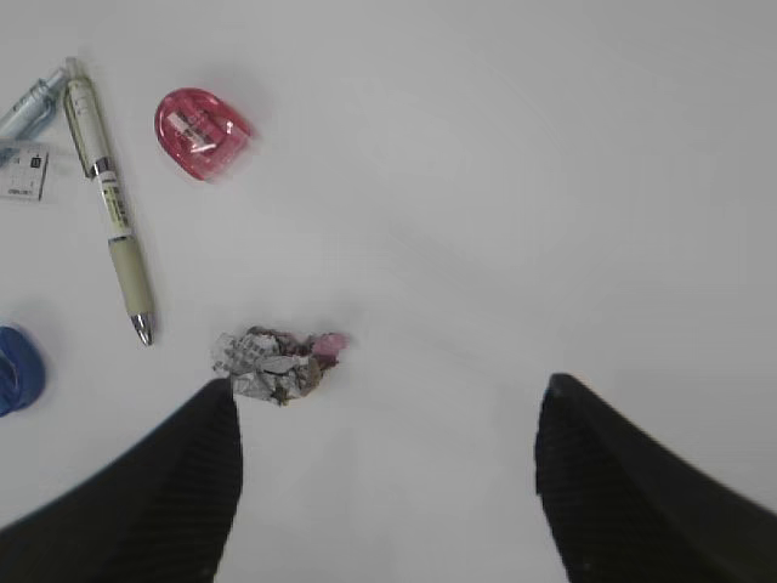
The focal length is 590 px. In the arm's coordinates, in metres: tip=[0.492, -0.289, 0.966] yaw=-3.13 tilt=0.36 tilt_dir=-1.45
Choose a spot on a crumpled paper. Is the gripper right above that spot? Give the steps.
Crumpled paper: pixel (273, 360)
Where the gripper would land: (393, 292)
Gap right in the picture ~ -0.057 m
Gap up in the picture ~ -0.030 m
Picture right, in the arm's axes = (cos(yaw), sin(yaw)) = (cos(-3.13), sin(-3.13)) = (-1.000, -0.012)
Picture up, in the arm's axes = (-sin(yaw), cos(yaw)) = (0.012, -1.000)
Move = gap right * picture right + gap up * picture up = -0.057 * (-1.000, -0.012) + (-0.030) * (0.012, -1.000) = (0.057, 0.031) m
Goal = tip + move = (0.492, -0.289) + (0.057, 0.031) = (0.549, -0.258) m
Length of the move = sqrt(0.057**2 + 0.031**2) = 0.065 m
Lined up (within 0.02 m)? 0.065 >= 0.02, so no
